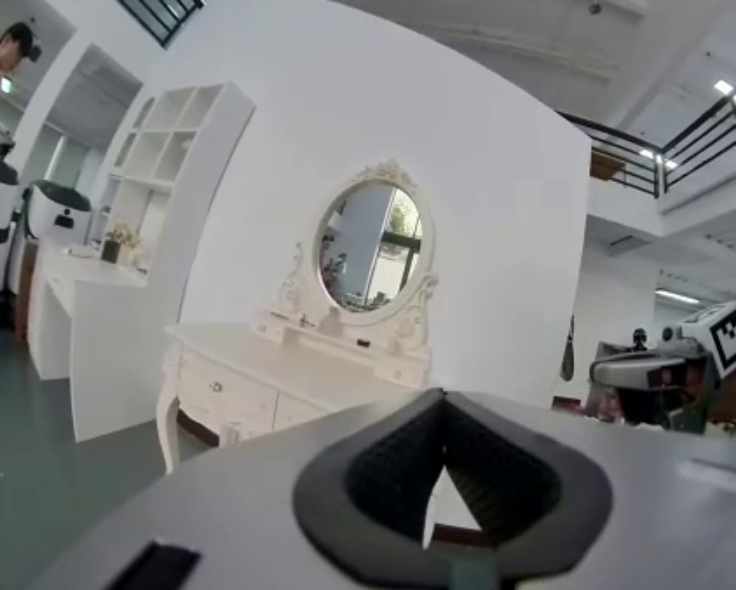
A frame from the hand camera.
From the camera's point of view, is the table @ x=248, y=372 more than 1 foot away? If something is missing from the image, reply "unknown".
yes
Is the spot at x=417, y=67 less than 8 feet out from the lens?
yes
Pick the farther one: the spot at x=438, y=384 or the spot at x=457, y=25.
spot at x=457, y=25
